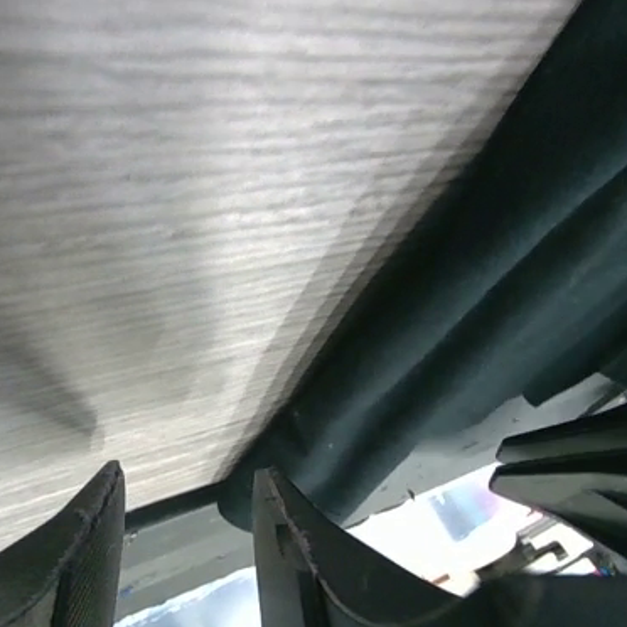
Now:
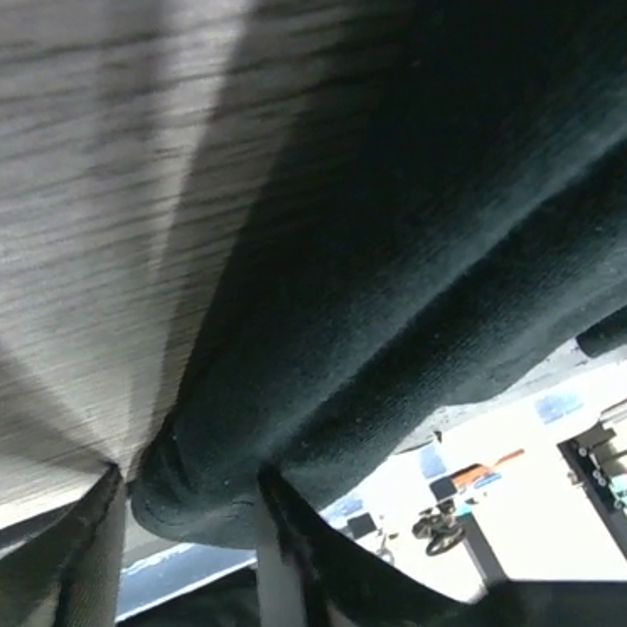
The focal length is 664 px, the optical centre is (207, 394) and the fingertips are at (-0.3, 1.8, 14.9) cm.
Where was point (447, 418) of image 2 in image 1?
[422, 475]
